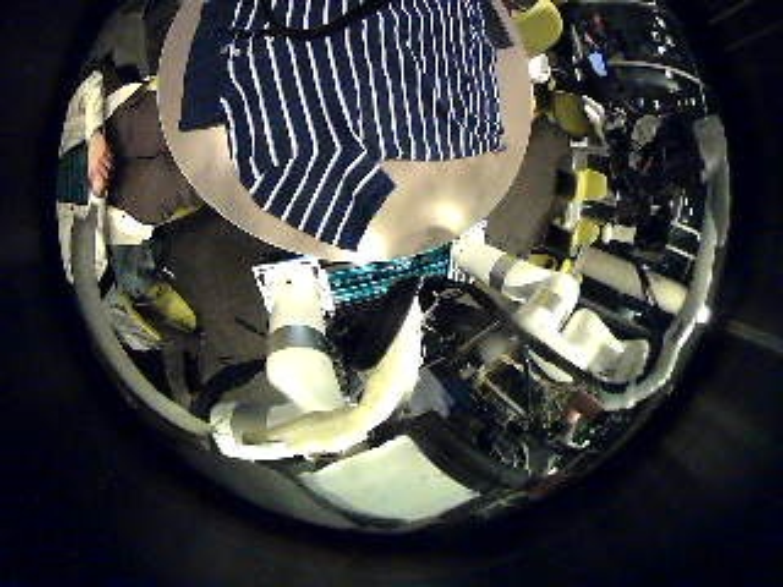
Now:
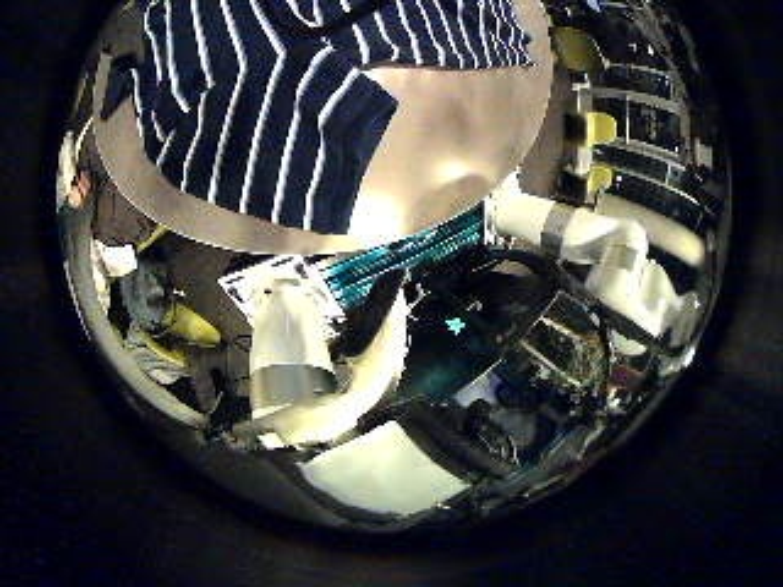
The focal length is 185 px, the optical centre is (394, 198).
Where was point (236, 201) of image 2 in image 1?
[298, 222]
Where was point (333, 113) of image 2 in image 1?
[362, 189]
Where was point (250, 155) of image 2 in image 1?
[311, 201]
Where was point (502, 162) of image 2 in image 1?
[465, 220]
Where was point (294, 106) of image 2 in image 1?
[340, 180]
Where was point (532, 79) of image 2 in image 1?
[500, 161]
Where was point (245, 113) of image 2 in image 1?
[312, 178]
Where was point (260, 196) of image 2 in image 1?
[312, 222]
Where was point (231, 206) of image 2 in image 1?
[294, 225]
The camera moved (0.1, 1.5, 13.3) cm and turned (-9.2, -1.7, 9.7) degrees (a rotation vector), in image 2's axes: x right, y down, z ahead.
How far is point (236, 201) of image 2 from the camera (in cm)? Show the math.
In image 1: (298, 222)
Lens distortion: too large to triangulate
Estimated depth ≈ 11.7 cm
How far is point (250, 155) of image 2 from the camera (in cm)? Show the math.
In image 1: (311, 201)
Lens distortion: too large to triangulate
Estimated depth ≈ 11.6 cm
